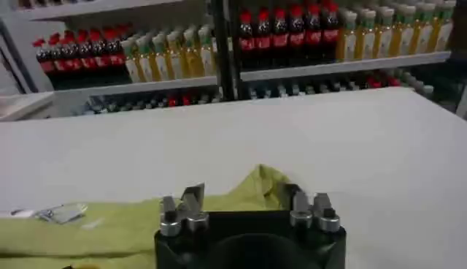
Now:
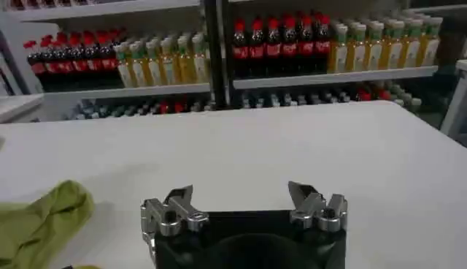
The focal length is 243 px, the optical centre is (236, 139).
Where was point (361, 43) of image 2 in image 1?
[371, 30]
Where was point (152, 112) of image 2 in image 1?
[160, 106]
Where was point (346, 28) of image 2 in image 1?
[355, 15]
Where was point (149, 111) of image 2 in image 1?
[157, 106]
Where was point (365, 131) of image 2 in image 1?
[378, 117]
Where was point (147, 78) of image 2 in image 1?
[154, 73]
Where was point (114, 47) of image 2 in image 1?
[121, 43]
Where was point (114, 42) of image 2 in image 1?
[121, 37]
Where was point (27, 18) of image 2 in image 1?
[36, 17]
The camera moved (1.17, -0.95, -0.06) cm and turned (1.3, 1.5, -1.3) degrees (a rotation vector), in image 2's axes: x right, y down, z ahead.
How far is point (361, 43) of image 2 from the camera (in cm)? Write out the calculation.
Match in image 1: (371, 30)
Lens distortion: small
Without the rotation = (371, 30) rotated by (-1.3, -1.5, 1.3) degrees = (364, 41)
Parallax in x = 364 - 361 = 3 px, too small to triangulate
Estimated depth ≈ 101.9 cm
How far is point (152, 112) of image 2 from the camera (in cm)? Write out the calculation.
Match in image 1: (160, 106)
Lens distortion: small
Without the rotation = (160, 106) rotated by (-1.3, -1.5, 1.3) degrees = (154, 110)
Parallax in x = 154 - 152 = 2 px, too small to triangulate
Estimated depth ≈ 126.6 cm
